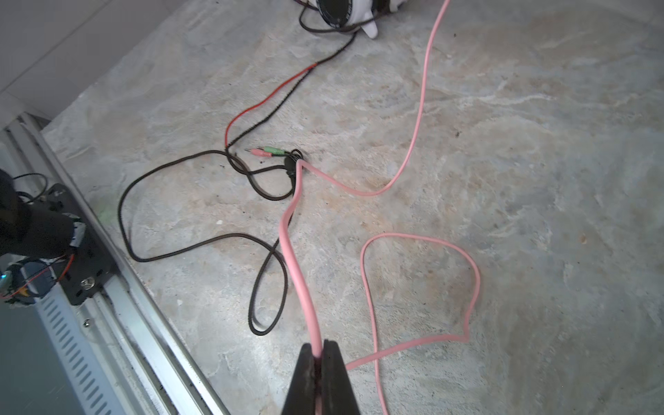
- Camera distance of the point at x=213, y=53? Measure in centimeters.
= 43.0
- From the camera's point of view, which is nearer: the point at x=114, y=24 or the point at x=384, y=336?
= point at x=384, y=336
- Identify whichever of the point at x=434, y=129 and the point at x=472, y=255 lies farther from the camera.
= point at x=434, y=129
